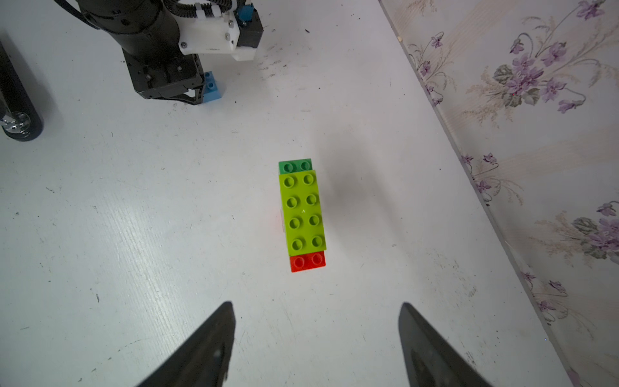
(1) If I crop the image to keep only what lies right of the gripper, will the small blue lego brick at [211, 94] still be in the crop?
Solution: no
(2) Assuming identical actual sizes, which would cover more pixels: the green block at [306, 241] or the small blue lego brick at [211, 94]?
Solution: the green block
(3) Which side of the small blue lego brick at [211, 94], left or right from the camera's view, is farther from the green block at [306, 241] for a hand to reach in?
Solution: left
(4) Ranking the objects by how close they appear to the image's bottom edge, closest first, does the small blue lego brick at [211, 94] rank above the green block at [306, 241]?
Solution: no
